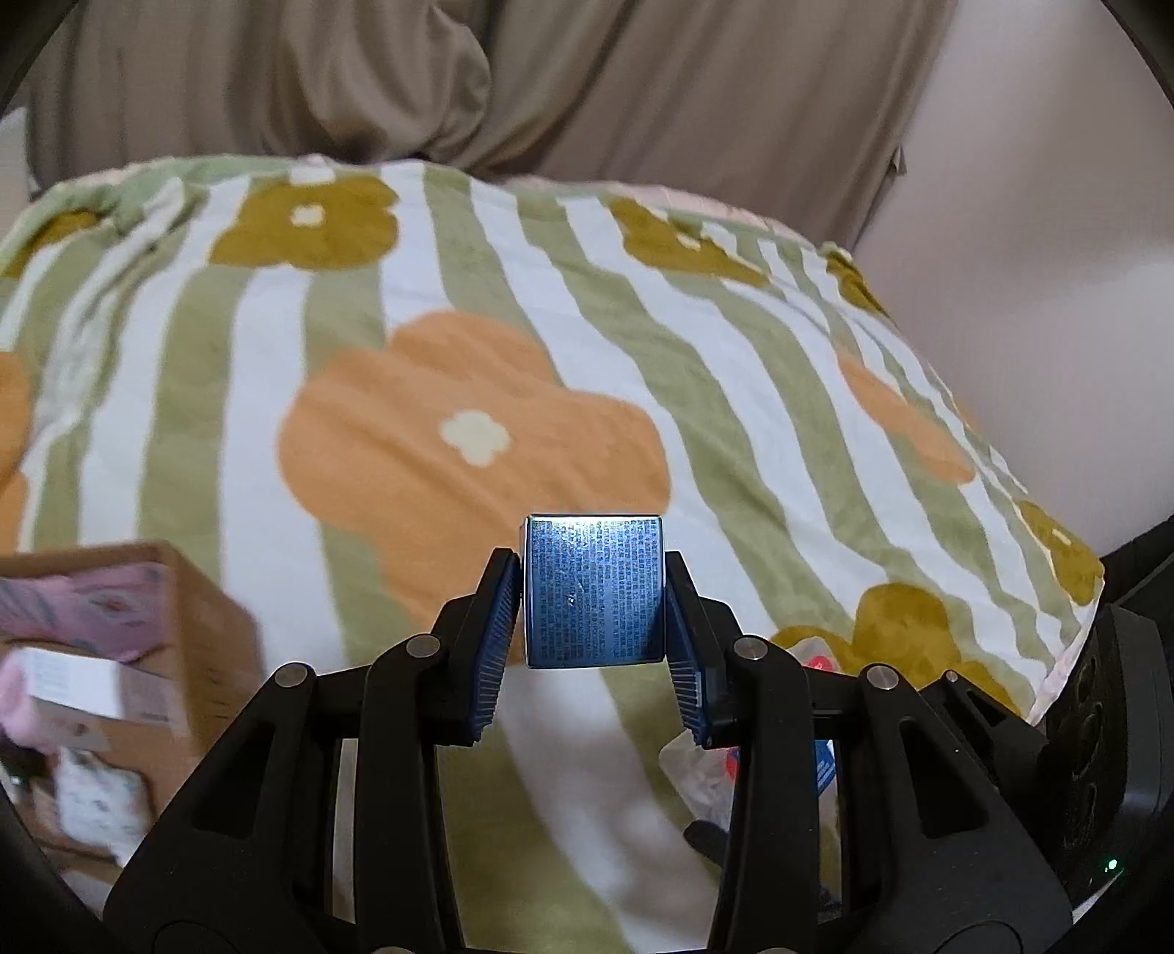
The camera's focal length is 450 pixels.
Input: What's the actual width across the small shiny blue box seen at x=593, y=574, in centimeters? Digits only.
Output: 3.2
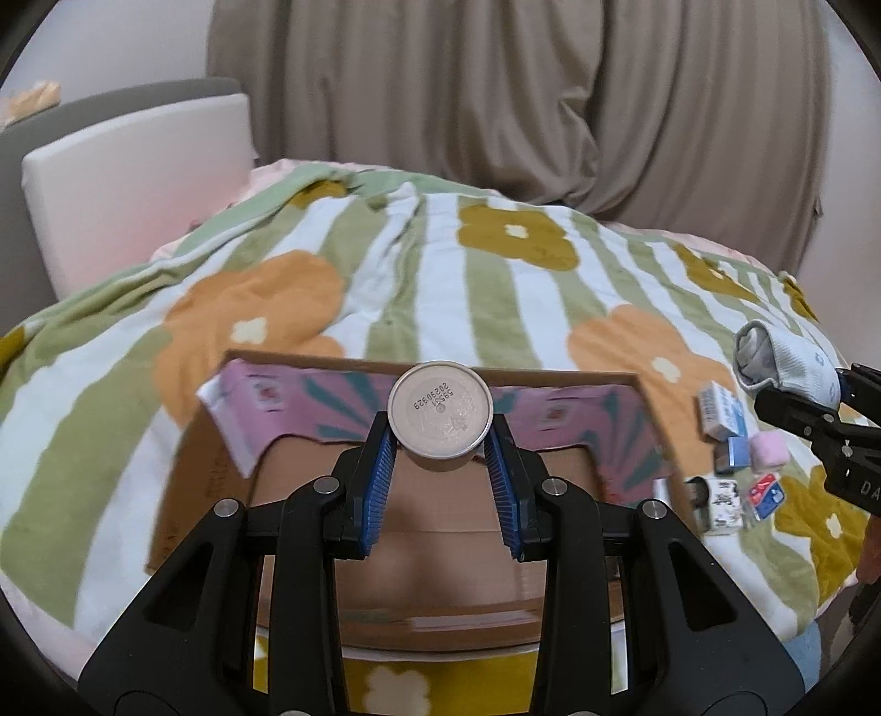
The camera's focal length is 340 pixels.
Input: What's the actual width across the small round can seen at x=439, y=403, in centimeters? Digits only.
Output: 3.4
